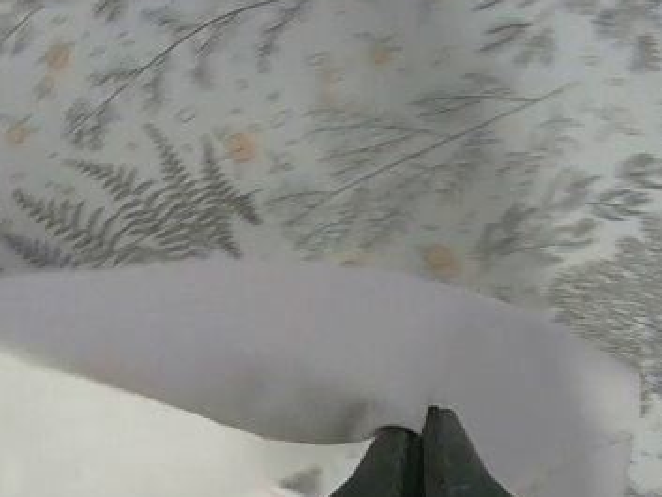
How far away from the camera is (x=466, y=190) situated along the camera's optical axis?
1.247 ft

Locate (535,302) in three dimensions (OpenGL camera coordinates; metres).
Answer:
(0.097, -0.026, -0.376)

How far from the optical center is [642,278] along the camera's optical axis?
368mm

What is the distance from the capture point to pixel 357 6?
38.6cm

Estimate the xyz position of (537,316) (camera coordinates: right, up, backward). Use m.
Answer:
(0.098, -0.032, -0.376)

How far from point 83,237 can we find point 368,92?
153mm

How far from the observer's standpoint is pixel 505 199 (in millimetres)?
377

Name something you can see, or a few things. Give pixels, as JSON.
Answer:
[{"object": "hem", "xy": [242, 353]}]

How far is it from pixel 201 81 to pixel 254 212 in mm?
66

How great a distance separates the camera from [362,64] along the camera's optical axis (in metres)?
0.39

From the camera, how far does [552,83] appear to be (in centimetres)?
37.4

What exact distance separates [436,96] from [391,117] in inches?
0.90

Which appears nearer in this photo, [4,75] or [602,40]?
[602,40]

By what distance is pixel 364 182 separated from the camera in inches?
15.23

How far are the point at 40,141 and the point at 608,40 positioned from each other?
0.27m

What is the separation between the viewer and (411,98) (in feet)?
1.26
